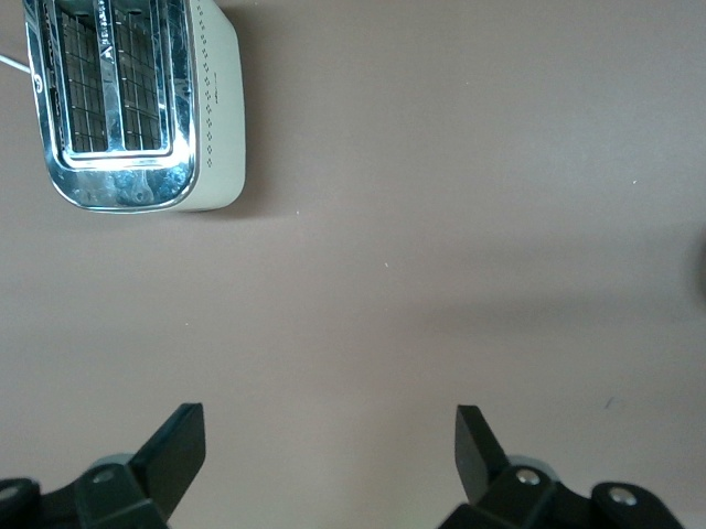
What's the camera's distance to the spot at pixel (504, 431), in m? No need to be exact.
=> 0.61 metres
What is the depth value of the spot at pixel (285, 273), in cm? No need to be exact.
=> 59 centimetres
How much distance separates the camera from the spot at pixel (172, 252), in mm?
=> 596 millimetres
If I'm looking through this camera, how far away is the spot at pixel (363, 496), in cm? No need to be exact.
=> 64 centimetres
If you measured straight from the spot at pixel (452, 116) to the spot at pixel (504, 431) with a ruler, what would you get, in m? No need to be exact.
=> 0.45 metres
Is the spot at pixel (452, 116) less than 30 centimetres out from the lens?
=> no
